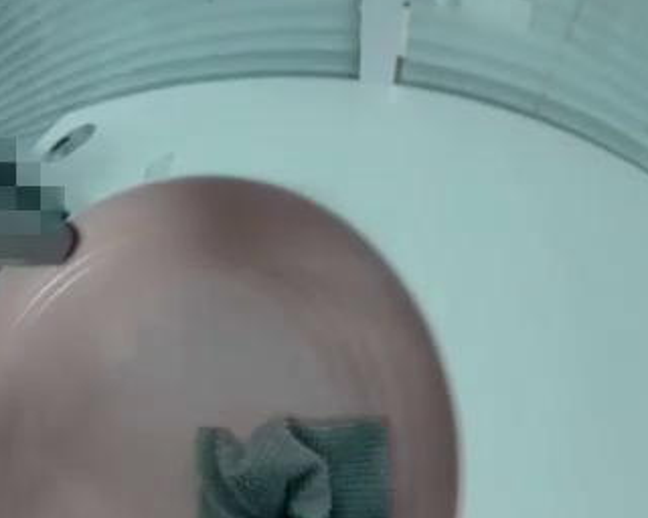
What's the z-distance of the surface at column 167, row 444 from the camera (cm)? Approx. 10.0 cm.
what depth is the grey cloth at column 302, row 474 at
(Unit: cm) Approx. 8.7 cm.
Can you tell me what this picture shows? A crumpled grey-green cloth lies on a round, pinkish-brown surface that sits on a pale table, with horizontal slats like blinds behind it.
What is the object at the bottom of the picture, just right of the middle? a crumpled grey-green cloth
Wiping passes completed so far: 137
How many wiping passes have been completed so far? 137 passes
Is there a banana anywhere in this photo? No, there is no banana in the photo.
Calculate the distance from the grey cloth at column 302, row 474 to the surface at column 574, row 189. (Unit: cm) Approx. 26.9 cm.
